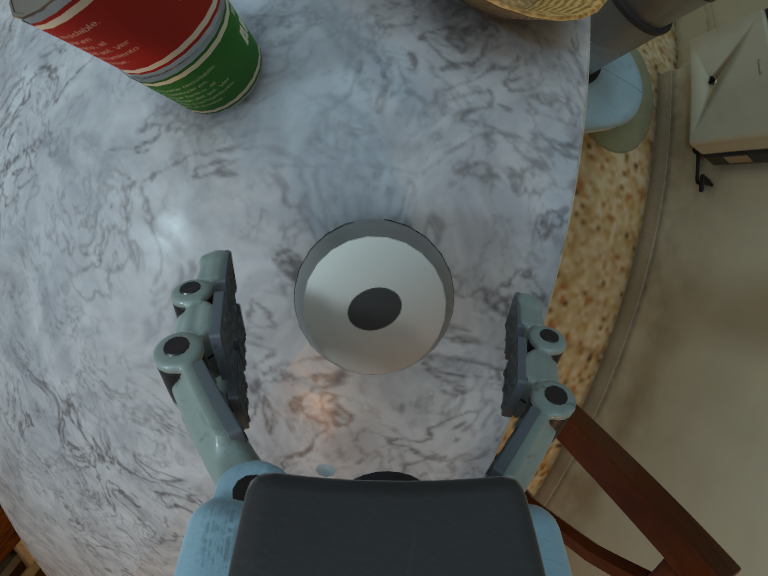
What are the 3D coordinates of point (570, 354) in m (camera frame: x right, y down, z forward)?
(0.655, 0.233, 1.088)

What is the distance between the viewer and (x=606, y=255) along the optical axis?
102.2 centimetres

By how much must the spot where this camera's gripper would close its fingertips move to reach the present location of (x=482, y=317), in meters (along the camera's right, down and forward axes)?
(0.079, 0.016, 0.112)

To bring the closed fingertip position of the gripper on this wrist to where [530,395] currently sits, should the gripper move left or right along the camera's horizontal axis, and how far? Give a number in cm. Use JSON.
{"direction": "right", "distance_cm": 4.8}

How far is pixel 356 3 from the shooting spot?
205 millimetres

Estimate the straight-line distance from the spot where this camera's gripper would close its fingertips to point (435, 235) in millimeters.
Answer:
115

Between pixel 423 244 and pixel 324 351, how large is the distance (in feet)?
0.184

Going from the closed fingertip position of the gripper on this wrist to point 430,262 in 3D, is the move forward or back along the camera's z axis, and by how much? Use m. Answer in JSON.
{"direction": "back", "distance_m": 0.018}

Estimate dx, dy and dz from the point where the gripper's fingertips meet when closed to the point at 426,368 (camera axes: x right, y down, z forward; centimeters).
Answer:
(3.7, 5.6, 11.9)

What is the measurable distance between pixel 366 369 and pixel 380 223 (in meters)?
0.057

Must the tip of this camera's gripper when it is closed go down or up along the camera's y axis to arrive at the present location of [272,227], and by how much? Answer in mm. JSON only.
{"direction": "up", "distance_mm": 50}

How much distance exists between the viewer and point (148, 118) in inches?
8.48

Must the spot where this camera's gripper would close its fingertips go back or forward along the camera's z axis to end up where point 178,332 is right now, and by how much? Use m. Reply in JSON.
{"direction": "back", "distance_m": 0.055}

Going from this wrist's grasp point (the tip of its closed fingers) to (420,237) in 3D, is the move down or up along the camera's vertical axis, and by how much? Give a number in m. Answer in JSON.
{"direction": "up", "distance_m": 0.026}

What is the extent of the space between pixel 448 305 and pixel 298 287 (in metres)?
0.060

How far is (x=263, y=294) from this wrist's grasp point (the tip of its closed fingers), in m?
0.134

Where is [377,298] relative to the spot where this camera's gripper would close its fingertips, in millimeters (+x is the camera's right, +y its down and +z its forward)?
(1, -2, -17)

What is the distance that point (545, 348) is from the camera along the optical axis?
0.112m

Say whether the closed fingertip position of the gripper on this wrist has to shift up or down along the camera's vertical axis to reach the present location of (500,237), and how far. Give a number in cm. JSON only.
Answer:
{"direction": "up", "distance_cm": 4.4}

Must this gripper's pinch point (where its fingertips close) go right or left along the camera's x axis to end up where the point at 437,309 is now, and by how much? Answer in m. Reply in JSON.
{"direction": "right", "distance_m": 0.024}
